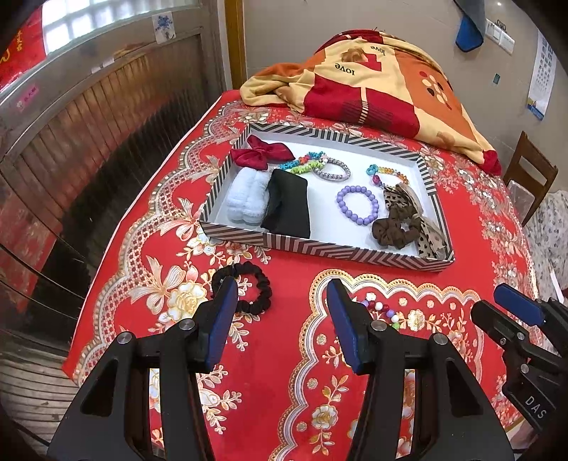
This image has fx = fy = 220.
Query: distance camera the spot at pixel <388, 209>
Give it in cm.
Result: 29.3 cm.
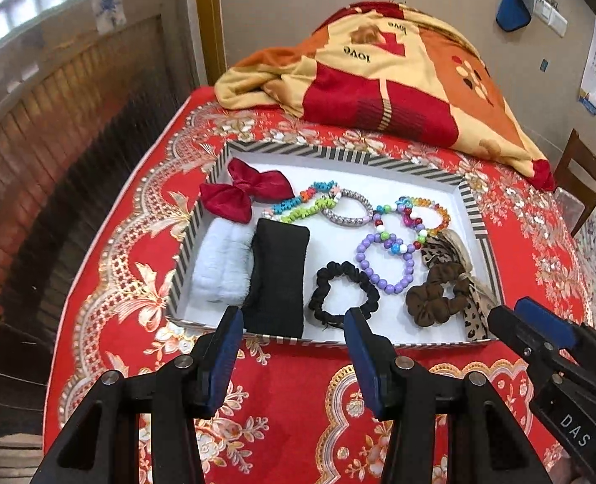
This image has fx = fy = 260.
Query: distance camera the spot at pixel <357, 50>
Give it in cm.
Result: 38.5 cm.
